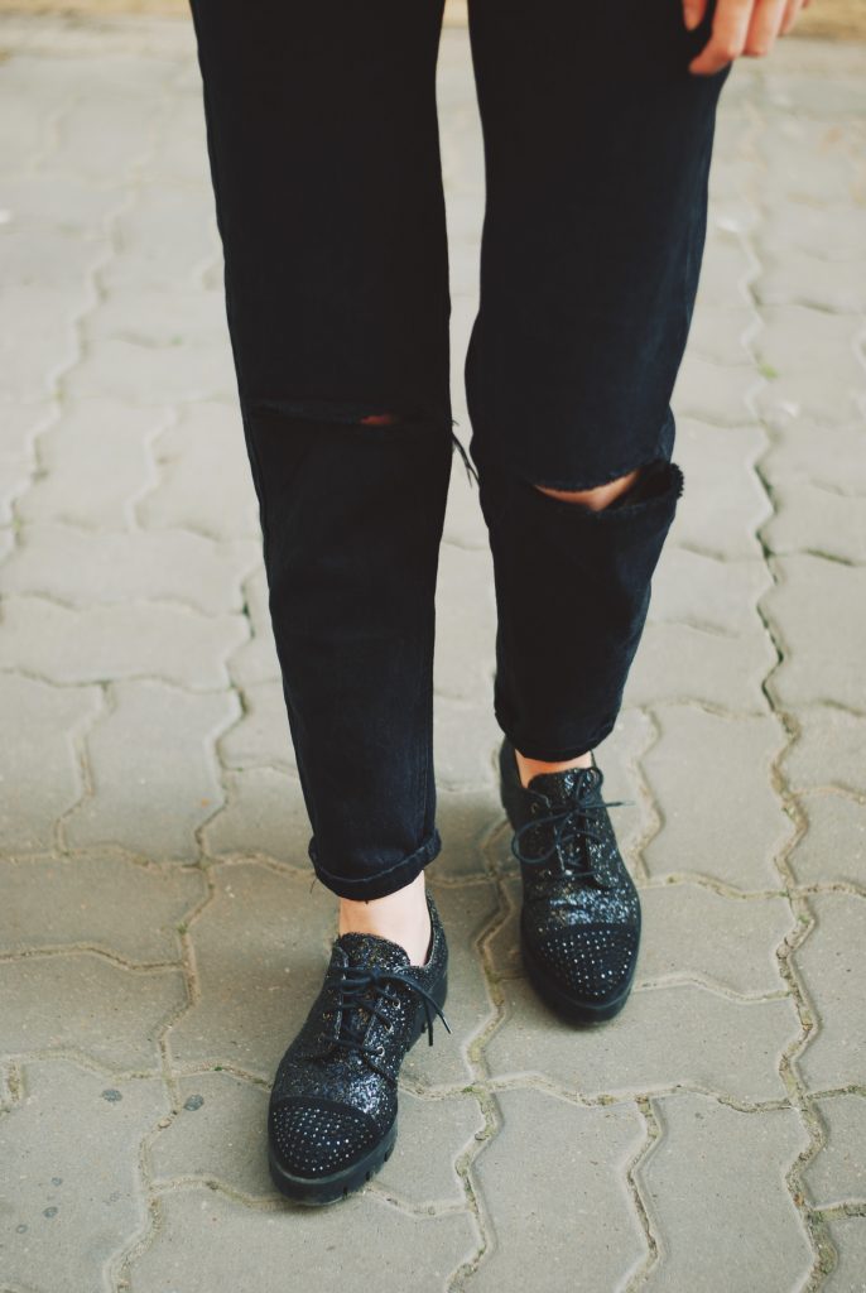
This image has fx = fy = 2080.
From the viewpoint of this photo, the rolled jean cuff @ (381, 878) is 5 feet away.
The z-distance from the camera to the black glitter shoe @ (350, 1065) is 5 feet.
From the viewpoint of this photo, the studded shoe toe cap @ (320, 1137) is 5 feet away.
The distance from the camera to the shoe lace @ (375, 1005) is 5 feet.
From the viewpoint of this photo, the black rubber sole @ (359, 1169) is 5 feet away.
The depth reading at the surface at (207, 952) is 6 feet.
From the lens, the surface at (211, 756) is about 6 feet away.
